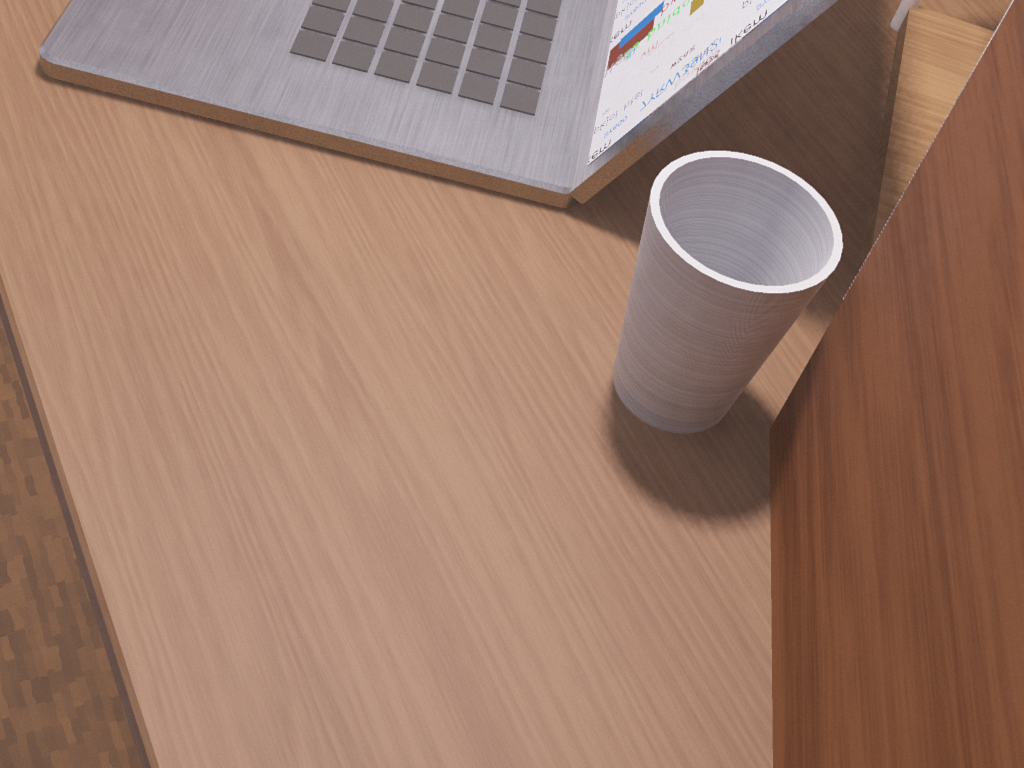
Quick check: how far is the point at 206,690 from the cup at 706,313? 7.9 inches
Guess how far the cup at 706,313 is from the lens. 17.4 inches
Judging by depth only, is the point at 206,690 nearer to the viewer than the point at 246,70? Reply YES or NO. YES
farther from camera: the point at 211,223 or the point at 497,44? the point at 497,44
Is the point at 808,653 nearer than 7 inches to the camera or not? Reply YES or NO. NO
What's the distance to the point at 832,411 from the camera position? 17.4 inches
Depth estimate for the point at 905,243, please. 16.0 inches
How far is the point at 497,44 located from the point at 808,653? 12.9 inches
